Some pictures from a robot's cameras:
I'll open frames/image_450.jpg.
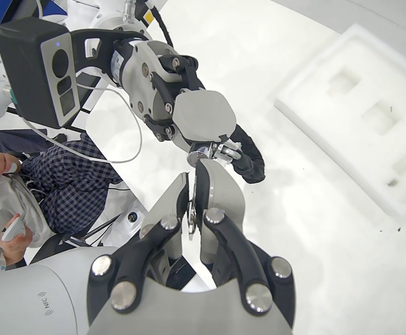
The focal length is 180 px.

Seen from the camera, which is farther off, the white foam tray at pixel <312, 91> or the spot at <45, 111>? The white foam tray at pixel <312, 91>
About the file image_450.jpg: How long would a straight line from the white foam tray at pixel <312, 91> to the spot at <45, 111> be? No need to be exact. 41 cm
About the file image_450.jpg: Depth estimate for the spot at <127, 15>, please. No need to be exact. 18 cm
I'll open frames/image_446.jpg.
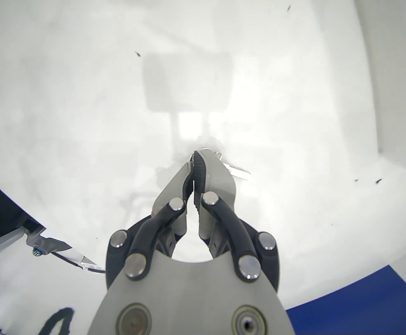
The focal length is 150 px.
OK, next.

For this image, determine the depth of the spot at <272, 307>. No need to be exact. 5 cm
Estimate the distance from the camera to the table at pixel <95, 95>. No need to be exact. 12 cm
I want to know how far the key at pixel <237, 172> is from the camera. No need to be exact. 15 cm
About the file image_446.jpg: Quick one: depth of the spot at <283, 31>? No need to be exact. 10 cm
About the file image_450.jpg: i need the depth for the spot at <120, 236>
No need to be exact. 82 cm
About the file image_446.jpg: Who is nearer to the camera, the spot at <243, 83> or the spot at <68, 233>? The spot at <243, 83>
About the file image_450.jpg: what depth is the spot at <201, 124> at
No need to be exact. 14 cm
